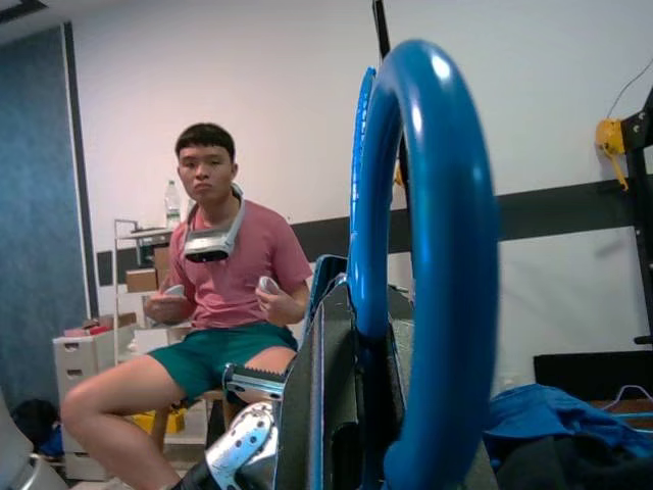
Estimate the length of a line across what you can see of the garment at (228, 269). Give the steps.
Real span ≈ 38.2 cm
Endpoints: (184, 285), (299, 246)
Span in the image = √((299 − 184)² + (285 − 246)²) = 121 px
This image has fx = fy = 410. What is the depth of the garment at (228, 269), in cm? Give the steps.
Depth = focal length × real span ÷ span in the image = 410 × 38.2 ÷ 121 = 129.4 cm
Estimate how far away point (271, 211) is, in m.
1.265
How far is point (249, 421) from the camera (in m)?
0.250
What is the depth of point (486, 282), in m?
0.050
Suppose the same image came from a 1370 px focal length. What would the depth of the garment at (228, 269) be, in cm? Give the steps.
Depth = focal length × real span ÷ span in the image = 1370 × 38.2 ÷ 121 = 432.5 cm
